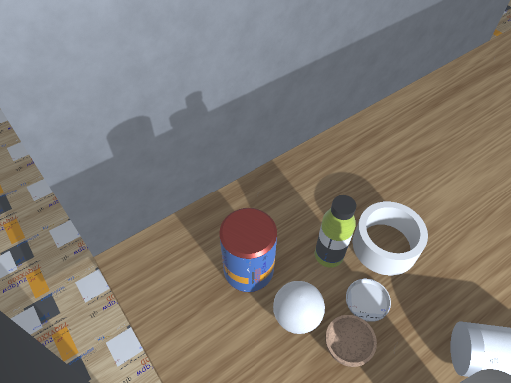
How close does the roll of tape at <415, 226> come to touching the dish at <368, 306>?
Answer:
Around 18mm.
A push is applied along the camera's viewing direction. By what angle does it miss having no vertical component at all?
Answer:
Around 54 degrees.
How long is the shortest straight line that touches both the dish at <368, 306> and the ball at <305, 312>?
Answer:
Around 41mm.
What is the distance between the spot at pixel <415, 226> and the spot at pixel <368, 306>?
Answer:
Around 136mm.
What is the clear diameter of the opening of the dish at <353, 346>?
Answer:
Around 57mm.
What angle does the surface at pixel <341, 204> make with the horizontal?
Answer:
Around 0 degrees.
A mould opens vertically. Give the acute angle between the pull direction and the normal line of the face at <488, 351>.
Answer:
Around 19 degrees.
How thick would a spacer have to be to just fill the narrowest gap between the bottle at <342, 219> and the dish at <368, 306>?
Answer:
Around 34mm.
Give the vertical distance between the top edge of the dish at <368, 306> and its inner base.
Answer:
Around 7mm.
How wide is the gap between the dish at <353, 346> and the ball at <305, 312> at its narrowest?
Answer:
Around 12mm.
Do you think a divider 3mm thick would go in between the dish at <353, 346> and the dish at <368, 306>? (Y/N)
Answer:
Y.
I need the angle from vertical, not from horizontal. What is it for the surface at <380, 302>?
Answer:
Around 90 degrees.
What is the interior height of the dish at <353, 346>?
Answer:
Around 20mm.
